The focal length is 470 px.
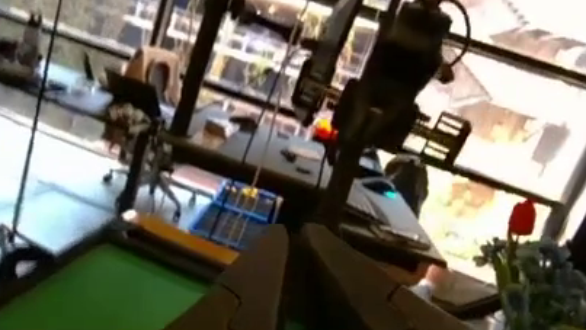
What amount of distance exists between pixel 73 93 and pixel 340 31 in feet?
5.311

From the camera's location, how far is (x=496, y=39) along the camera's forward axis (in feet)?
11.416

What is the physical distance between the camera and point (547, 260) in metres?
0.616

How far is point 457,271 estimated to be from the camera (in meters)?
3.599

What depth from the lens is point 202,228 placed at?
274.2cm

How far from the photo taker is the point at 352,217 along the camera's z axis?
1.260 metres

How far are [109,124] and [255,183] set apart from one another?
1.162m

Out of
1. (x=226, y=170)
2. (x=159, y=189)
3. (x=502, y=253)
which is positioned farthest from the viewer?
(x=159, y=189)

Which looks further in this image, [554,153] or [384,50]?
[554,153]

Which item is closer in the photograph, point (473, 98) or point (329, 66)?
point (329, 66)

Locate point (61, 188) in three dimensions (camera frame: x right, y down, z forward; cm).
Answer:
(-154.5, 15.6, 300.8)

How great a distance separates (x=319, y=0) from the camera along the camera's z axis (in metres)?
3.537

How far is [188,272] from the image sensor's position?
82.5 centimetres

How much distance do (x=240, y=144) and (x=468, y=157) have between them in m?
2.801

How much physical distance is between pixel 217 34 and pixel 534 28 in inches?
118.06

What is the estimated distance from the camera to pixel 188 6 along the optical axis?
3.583 m

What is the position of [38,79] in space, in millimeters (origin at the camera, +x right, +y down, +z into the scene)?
(-1232, -416, 2166)

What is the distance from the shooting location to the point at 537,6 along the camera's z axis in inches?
133.72

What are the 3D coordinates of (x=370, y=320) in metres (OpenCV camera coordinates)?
(0.011, 0.022, 0.069)

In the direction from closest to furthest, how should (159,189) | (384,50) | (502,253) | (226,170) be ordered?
(384,50) → (502,253) → (226,170) → (159,189)

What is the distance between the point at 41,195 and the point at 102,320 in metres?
2.555

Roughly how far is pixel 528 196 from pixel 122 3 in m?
3.431

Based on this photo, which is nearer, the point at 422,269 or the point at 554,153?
the point at 422,269
